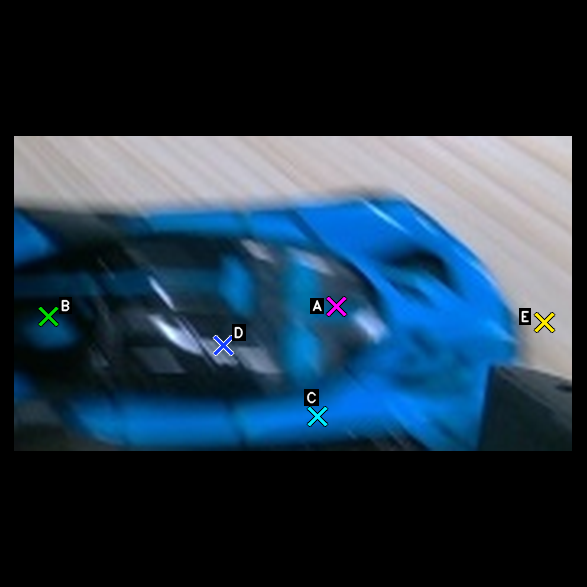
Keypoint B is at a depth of 15 cm.
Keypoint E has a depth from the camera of 18 cm.
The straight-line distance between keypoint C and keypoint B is 6 cm.
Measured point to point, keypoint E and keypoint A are 6 cm apart.
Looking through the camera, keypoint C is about 14 cm away.
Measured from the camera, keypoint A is 15 cm away.
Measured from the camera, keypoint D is 15 cm away.
